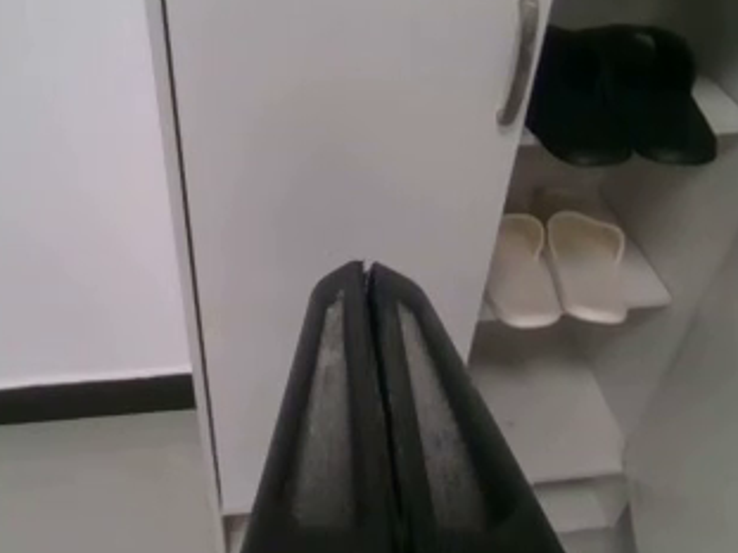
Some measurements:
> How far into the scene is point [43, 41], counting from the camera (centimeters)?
around 73.3 centimeters
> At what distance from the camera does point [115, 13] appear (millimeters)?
around 731 millimeters
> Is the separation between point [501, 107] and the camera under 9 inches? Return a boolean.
false
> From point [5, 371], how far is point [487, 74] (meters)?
around 0.773 meters
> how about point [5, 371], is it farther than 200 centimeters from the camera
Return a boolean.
false
